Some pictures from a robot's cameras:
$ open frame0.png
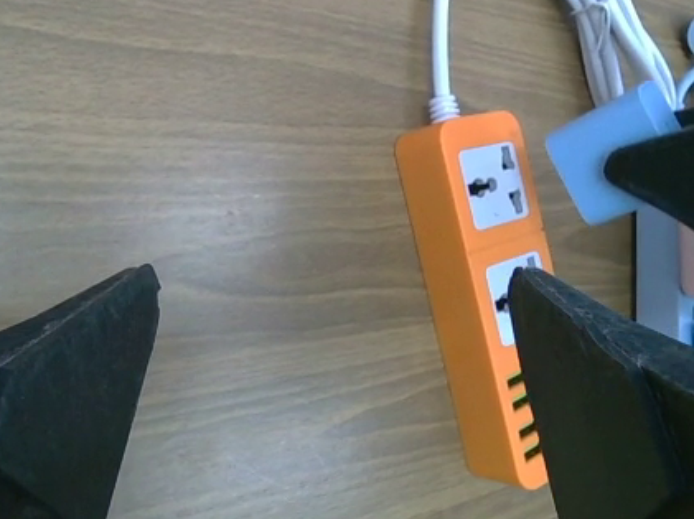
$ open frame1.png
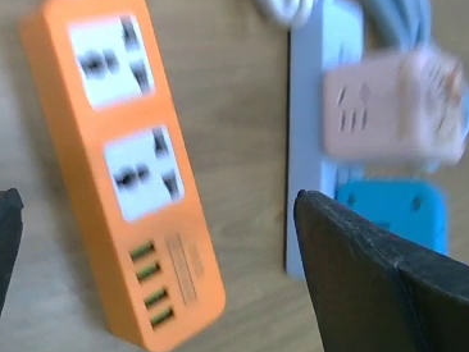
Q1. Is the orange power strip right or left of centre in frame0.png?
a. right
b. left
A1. a. right

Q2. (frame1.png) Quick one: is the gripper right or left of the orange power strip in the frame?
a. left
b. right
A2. b. right

